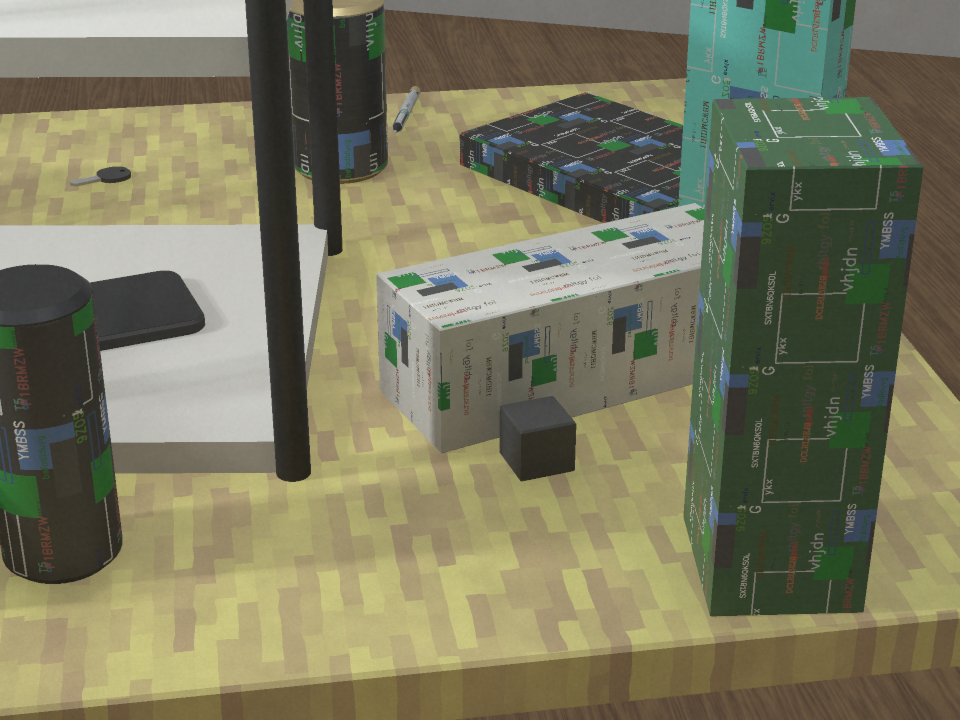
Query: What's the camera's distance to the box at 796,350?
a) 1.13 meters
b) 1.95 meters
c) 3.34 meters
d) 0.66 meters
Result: d
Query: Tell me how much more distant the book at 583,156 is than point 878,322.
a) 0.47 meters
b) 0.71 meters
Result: a
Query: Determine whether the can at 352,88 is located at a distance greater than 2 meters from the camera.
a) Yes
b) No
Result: b
